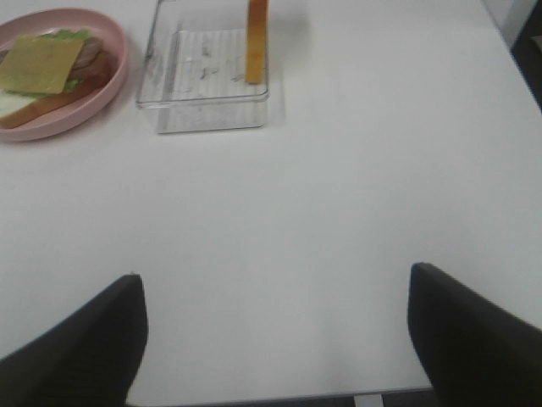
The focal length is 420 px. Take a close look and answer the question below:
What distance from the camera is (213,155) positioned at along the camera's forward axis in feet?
1.410

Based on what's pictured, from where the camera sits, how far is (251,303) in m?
0.343

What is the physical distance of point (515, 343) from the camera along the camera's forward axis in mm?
77

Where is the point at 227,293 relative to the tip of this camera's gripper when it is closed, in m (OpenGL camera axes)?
(-0.036, -0.055, -0.229)

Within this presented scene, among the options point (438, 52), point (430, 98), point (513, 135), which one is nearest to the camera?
point (513, 135)

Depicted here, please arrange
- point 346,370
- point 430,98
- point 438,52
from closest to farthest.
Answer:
point 346,370 < point 430,98 < point 438,52

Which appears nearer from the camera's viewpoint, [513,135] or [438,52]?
[513,135]

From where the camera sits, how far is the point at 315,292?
1.136 ft

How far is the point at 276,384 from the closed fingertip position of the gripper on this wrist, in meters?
0.220

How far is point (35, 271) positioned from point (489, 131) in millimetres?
446

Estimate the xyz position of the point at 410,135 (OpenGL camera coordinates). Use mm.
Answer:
(141, 54, -430)

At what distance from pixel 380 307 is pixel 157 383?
7.03 inches

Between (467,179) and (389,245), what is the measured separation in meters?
0.105

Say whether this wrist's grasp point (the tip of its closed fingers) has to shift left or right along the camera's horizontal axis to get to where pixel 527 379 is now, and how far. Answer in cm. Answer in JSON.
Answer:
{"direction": "right", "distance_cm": 4.1}

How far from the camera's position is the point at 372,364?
315 mm

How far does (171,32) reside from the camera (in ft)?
1.770

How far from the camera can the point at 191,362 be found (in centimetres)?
32.2

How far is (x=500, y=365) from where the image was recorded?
0.255 feet

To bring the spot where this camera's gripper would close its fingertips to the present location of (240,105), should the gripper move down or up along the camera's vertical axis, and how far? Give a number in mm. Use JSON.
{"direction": "up", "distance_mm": 114}

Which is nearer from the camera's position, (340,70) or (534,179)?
(534,179)

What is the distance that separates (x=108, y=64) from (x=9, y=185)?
0.171 meters

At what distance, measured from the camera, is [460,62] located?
1.588 ft

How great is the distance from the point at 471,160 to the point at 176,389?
1.077 feet

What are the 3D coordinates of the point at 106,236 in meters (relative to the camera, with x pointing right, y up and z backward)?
(-0.149, -0.043, -0.385)

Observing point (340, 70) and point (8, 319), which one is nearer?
point (8, 319)

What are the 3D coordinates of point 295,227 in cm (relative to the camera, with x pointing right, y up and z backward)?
(2.1, -3.5, -37.9)
